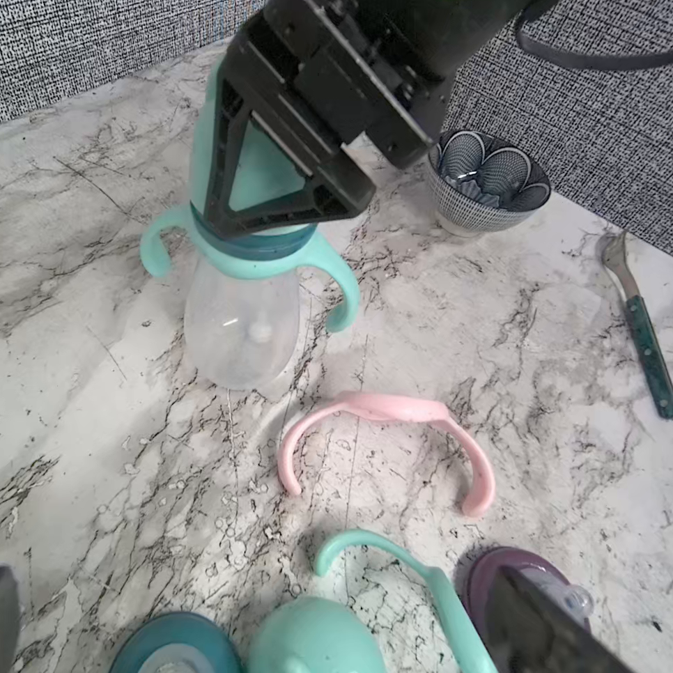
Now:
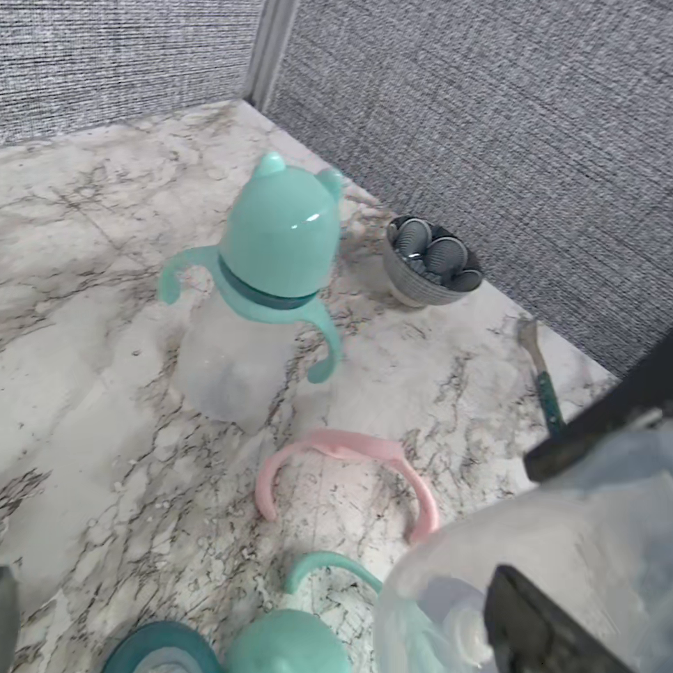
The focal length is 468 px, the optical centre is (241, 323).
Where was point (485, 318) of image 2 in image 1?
[558, 239]
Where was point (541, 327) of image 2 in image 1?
[633, 241]
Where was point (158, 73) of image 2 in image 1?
[163, 13]
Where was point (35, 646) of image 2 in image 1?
[46, 640]
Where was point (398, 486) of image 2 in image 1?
[449, 447]
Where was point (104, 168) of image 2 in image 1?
[110, 128]
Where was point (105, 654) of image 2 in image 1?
[116, 647]
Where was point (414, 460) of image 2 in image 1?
[468, 416]
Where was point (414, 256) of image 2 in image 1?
[465, 176]
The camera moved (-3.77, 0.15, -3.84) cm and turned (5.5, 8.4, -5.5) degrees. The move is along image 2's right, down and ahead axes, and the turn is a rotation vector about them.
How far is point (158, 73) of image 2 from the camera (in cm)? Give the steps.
In image 1: (163, 13)
Lens distortion: small, but non-square pixels can throw off triangulation
Depth by eye ≈ 61.7 cm
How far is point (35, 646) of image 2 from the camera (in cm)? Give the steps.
In image 1: (46, 640)
Lens distortion: small, but non-square pixels can throw off triangulation
Depth by eye ≈ 23.6 cm
